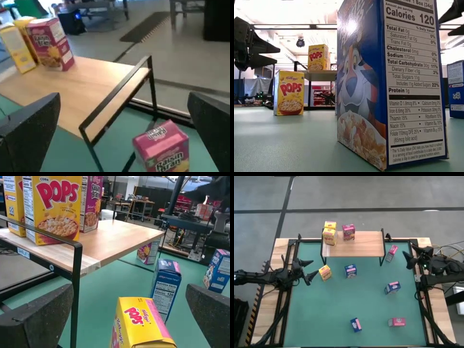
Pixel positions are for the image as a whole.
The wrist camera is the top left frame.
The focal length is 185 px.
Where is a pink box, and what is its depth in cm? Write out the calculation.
Location: (162, 145)
Edges: (133, 145), (188, 145)
Size in the image = 188 - 133 = 55 px
Actual size ~ 8.0 cm
Distance from the camera = focal length * actual size / size in the image = 185 * 8.0 / 55 = 26.9 cm
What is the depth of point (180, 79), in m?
1.80
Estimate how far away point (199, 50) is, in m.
2.17
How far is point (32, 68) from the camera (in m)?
0.51
